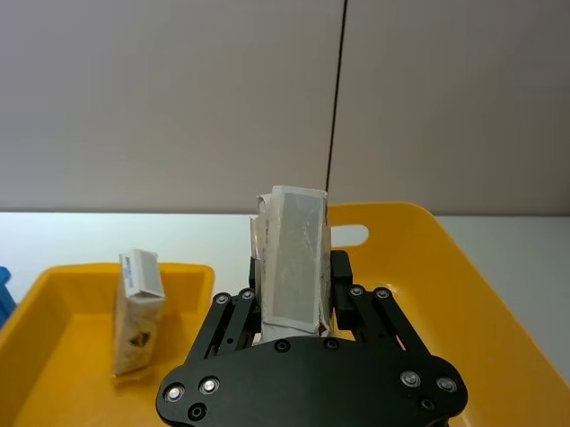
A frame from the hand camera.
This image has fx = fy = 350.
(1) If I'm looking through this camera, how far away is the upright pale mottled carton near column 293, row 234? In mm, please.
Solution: 149 mm
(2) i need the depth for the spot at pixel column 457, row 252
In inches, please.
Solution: 14.0 in
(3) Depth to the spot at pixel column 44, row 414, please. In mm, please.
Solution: 319 mm
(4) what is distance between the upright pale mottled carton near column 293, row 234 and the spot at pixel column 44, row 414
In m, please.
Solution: 0.330 m
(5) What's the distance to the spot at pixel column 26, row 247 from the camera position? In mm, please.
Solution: 496 mm
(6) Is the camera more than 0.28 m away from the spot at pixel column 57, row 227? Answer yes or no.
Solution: Yes
